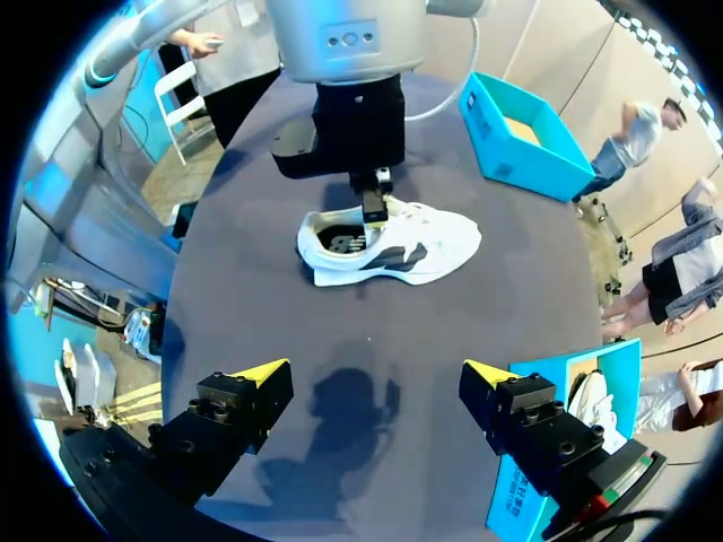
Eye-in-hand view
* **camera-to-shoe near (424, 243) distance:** 13 inches
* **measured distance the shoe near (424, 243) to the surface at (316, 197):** 9 inches
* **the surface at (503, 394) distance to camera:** 3 inches
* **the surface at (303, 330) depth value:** 14 inches
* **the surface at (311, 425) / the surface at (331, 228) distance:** 12 inches
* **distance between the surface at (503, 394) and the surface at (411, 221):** 11 inches
